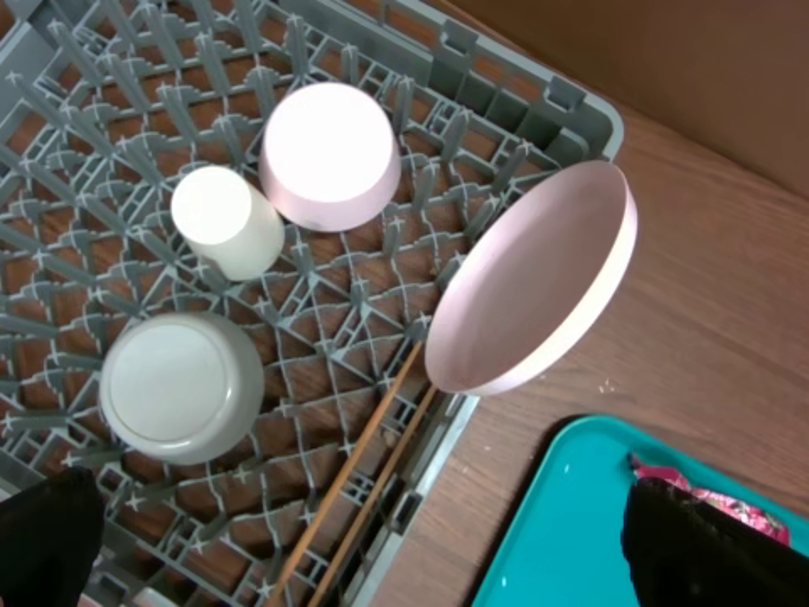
> Report fingertip-to-pale-pink dish seen at x=327, y=157 range.
A: 727 mm
B: 351 mm
B: 351 mm
> Report fingertip-to-white cup seen at x=182, y=370 range.
A: 508 mm
B: 188 mm
C: 309 mm
D: 115 mm
C: 309 mm
> Report fingertip-to-teal serving tray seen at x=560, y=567 range.
A: 432 mm
B: 199 mm
A: 432 mm
